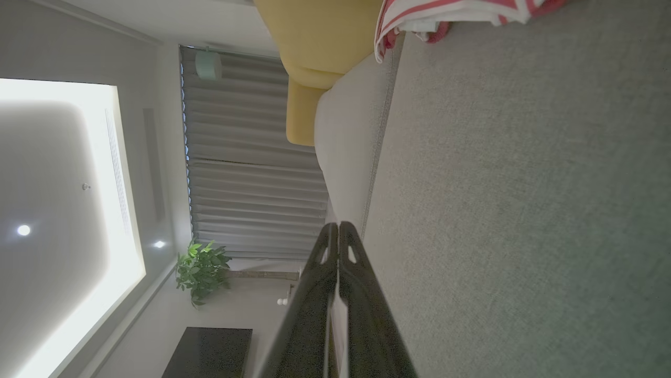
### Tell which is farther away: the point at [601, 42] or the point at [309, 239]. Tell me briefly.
Probably the point at [309, 239].

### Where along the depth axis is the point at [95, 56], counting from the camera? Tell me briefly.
It's roughly 220 cm from the lens.

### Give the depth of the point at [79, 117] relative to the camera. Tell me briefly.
About 214 cm from the camera.

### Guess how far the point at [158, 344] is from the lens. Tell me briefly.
About 264 cm from the camera.

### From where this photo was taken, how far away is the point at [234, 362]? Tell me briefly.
It's 248 cm away.

